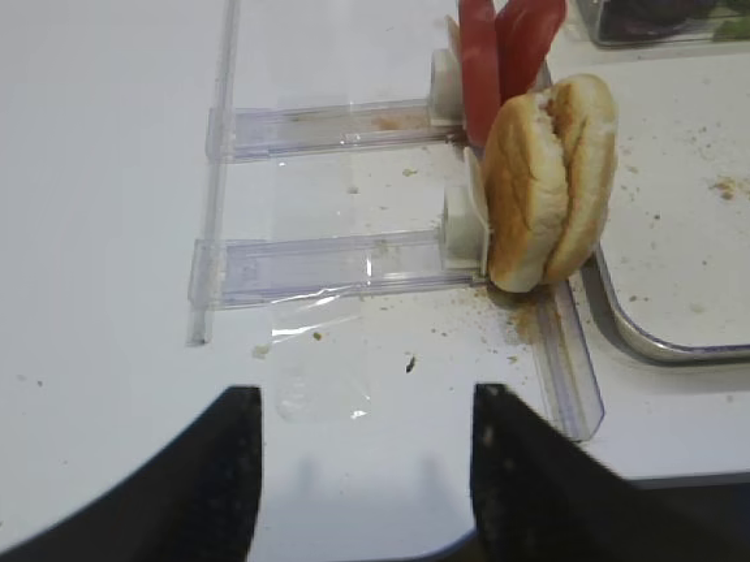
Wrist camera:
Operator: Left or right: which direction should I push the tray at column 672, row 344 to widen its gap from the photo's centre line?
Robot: right
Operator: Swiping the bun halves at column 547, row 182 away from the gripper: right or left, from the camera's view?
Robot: right
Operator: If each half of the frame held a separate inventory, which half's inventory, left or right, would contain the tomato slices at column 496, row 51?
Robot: right
